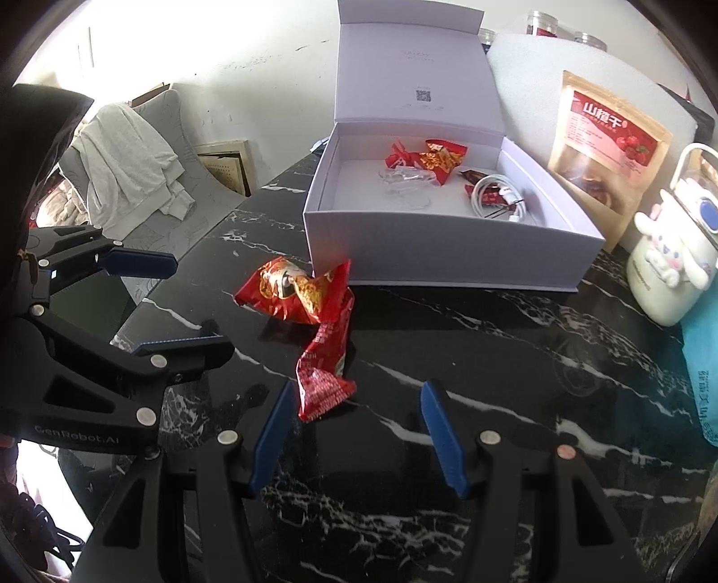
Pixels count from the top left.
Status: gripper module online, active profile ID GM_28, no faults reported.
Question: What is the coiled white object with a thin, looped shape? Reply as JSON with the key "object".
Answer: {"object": "cable"}

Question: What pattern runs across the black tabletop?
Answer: White marble-like veins

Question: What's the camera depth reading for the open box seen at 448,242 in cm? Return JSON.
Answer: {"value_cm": 15.9}

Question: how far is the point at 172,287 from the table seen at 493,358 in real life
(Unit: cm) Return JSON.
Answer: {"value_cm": 25.4}

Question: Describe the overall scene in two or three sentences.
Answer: Black gripper arms with blue-tipped fingers reach over a dark marbled tabletop where shiny red and gold snack packets lie. Behind them is an open pale lilac box holding more packets and a white cable, with a brown pouch to its right. A grey chair with a light grey garment draped over it stands in the background on the left.

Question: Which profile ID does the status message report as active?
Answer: The active profile ID is GM_28.

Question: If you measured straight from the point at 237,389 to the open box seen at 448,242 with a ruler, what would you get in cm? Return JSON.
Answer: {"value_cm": 15.5}

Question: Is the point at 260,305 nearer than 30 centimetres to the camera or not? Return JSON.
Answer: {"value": true}

